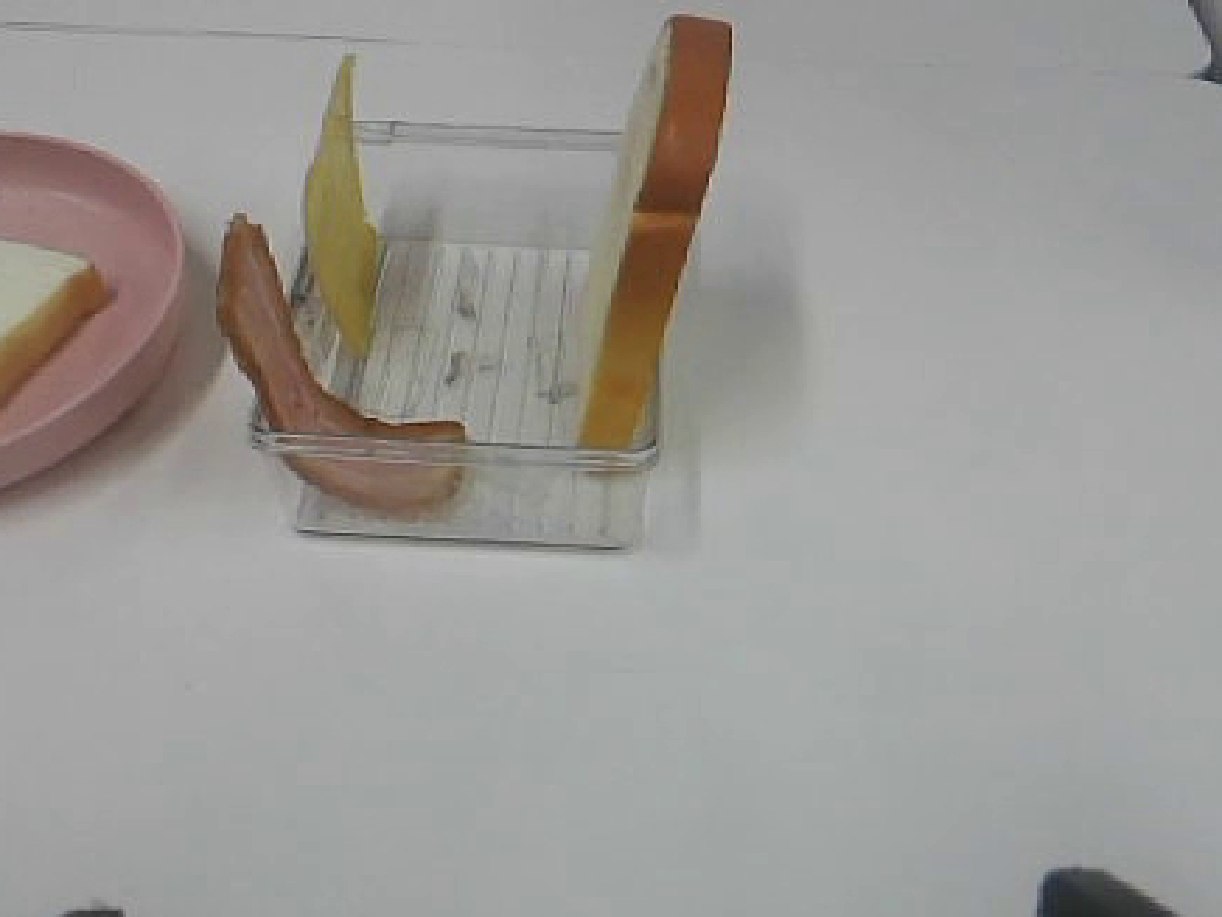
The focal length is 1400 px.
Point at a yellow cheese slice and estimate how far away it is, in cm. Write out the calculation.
Position in the image: (337, 231)
Edges: (324, 117), (357, 353)
Span in the image = √((357 - 324)² + (353 - 117)²) = 238 px
True span ≈ 8.5 cm
Distance from the camera = focal length × true span / span in the image = 1400 × 8.5 / 238 = 50.0 cm
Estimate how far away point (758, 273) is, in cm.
58.1
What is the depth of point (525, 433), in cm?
51.8
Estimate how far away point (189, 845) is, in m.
0.405
